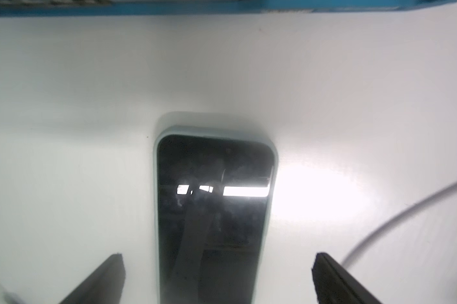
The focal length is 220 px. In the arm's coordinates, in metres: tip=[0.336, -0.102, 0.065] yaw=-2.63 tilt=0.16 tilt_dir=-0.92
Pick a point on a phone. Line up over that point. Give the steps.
Phone: at (215, 167)
Where the gripper would land: (219, 200)
Offset right in the picture ≈ -0.003 m
Offset up in the picture ≈ 0.021 m
Picture right, in the arm's axes = (cos(yaw), sin(yaw)) = (cos(-2.63), sin(-2.63)) = (-0.872, -0.490)
Picture up, in the arm's axes = (-sin(yaw), cos(yaw)) = (0.490, -0.872)
Move = offset right × picture right + offset up × picture up = -0.003 × (-0.872, -0.490) + 0.021 × (0.490, -0.872) = (0.013, -0.017) m
Target = tip + move = (0.336, -0.102) + (0.013, -0.017) = (0.349, -0.119) m
Length of the move = √(0.013² + (-0.017)²) = 0.021 m
Lined up before moving (within 0.02 m)? 0.021 ≥ 0.02, so no
